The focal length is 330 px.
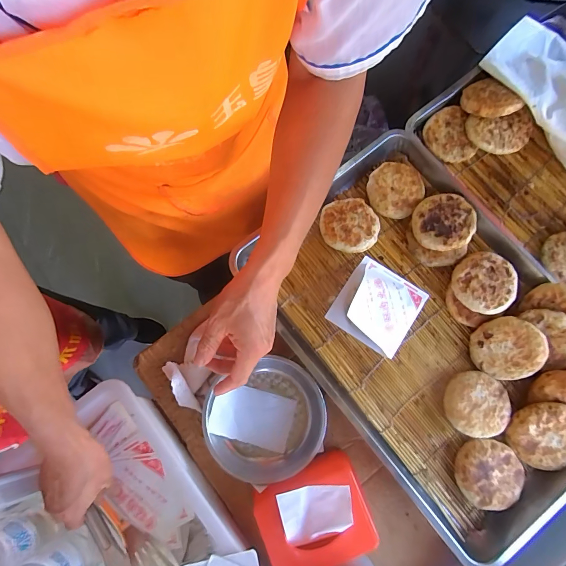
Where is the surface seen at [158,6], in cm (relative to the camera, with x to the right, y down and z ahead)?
(-6.3, -13.8, 17.0)

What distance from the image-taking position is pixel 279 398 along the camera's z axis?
50.9cm

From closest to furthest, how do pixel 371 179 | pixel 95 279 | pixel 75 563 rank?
1. pixel 75 563
2. pixel 371 179
3. pixel 95 279

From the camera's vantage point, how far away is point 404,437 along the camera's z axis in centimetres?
50.2

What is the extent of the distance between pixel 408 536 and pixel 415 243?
0.442 meters

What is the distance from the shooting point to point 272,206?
375 millimetres

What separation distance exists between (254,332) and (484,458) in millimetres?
388

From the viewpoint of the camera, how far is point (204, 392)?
1.677 feet

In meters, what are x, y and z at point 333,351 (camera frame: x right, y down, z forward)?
(0.079, 0.110, 0.532)

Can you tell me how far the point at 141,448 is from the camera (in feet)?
1.467

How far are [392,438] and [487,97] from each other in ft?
1.809

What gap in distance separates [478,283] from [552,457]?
0.259 metres

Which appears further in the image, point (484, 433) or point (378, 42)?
point (484, 433)

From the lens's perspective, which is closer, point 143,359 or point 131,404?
point 131,404

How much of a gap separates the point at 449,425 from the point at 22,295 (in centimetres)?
58.2

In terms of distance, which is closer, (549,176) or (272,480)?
(272,480)

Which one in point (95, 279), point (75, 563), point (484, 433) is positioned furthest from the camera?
point (95, 279)

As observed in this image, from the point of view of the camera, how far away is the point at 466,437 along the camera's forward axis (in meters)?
0.494

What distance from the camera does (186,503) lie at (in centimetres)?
43.0

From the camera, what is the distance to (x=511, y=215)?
1.838 feet

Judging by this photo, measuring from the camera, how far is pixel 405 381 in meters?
0.525

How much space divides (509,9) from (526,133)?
0.752ft

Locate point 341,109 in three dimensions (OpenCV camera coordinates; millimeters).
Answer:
(57, -172, 340)
